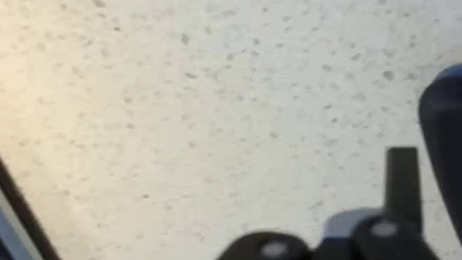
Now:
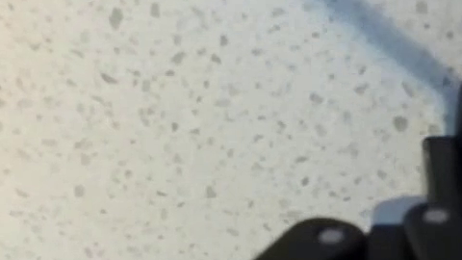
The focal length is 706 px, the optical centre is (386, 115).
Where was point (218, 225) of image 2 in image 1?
[284, 153]
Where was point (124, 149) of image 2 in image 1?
[212, 116]
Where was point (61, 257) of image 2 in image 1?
[190, 185]
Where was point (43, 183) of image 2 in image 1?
[168, 143]
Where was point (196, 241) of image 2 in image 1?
[273, 164]
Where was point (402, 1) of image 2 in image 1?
out of view
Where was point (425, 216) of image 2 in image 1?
on the gripper
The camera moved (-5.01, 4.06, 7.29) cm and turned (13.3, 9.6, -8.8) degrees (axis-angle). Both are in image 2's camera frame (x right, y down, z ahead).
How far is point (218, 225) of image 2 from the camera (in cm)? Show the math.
Match in image 1: (284, 153)
Lens distortion: small
Without the rotation = (284, 153) rotated by (-13.3, -9.6, 8.8) degrees = (134, 300)
Parallax in x = 134 - 218 = -84 px
Pixels from centre = 134 - 386 = -252 px
Depth = (focal length * move right - pixels from centre * move ahead) / parallax = (706 * (-5.01) - (-252) * 7.29) / (-84) = (-3537.06 - (-1837.08)) / (-84) = -1699.98 / (-84) = 20.2 cm
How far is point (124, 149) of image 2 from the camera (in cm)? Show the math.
Match in image 1: (212, 116)
Lens distortion: small
Without the rotation = (212, 116) rotated by (-13.3, -9.6, 8.8) degrees = (63, 249)
Parallax in y = 249 - 149 = 100 px
Pixels from centre = 249 - 115 = 134 px
Depth = (focal length * move down - pixels from centre * move ahead) / parallax = (706 * 4.06 - 134 * 7.29) / 100 = (2866.36 - 976.86) / 100 = 1889.5 / 100 = 18.9 cm
